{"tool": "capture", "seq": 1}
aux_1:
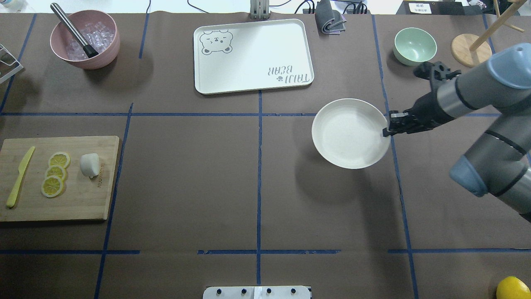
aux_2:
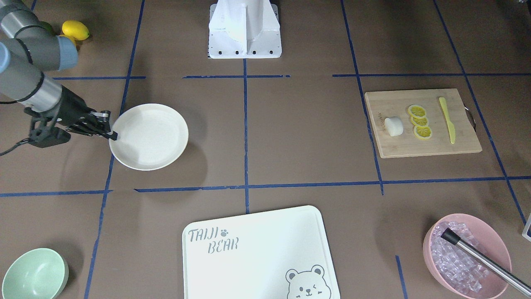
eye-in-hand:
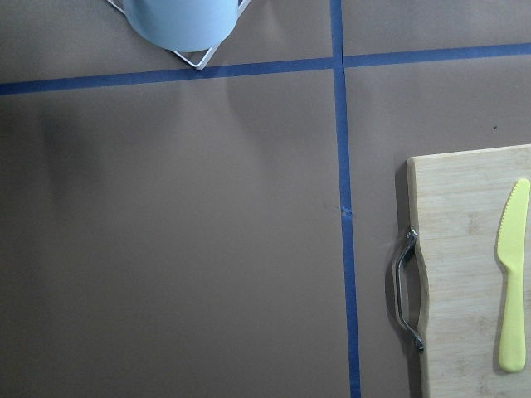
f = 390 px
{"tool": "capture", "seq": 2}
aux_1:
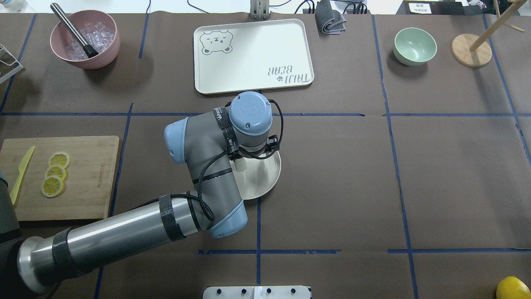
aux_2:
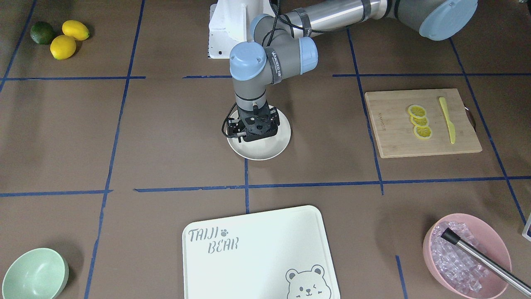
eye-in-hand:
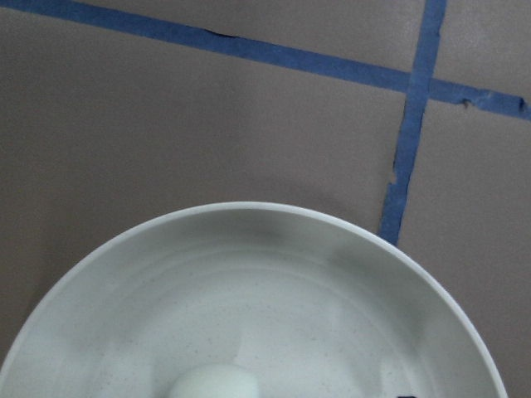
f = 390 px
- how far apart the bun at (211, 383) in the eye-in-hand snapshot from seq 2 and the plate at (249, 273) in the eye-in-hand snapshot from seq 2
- 1.9 inches
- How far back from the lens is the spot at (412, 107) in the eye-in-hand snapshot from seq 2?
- 7.0 inches
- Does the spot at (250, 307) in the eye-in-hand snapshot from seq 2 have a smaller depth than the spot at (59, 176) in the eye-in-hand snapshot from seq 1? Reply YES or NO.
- YES
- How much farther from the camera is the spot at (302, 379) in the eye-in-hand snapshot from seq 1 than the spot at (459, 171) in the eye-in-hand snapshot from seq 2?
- 7.5 inches
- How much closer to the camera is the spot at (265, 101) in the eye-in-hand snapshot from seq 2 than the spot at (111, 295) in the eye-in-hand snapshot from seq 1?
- 7.1 inches
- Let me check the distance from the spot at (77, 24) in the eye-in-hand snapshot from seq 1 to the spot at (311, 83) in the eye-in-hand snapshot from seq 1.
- 8.3 inches
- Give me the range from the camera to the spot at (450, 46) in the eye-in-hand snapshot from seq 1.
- 13.3 inches
